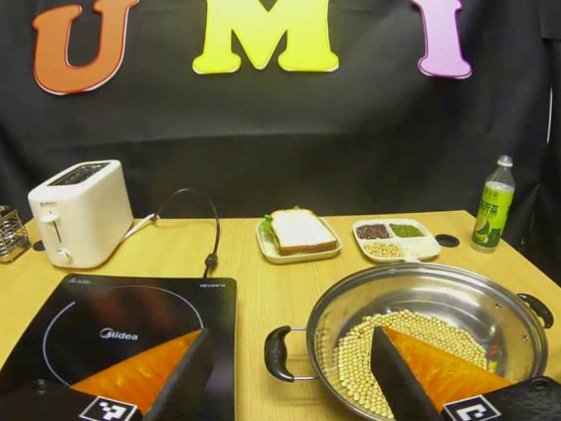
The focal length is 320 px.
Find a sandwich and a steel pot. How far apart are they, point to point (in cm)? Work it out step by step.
Sandwich: pixel (299, 233), depth ~ 56.1 cm
Steel pot: pixel (461, 298), depth ~ 35.1 cm
Offset across the image ~ 21.8 cm
Depth offset = 56.1 - 35.1 = 21.0 cm
Straight-line distance = sqrt(offset across the image**2 + depth offset**2) = sqrt(21.8**2 + 21.0**2) = 30.3 cm
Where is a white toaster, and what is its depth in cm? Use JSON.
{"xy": [81, 211], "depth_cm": 42.6}
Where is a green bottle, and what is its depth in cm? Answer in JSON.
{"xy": [492, 206], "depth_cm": 49.8}
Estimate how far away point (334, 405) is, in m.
0.248
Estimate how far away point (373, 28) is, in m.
0.672
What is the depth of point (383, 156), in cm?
79.0
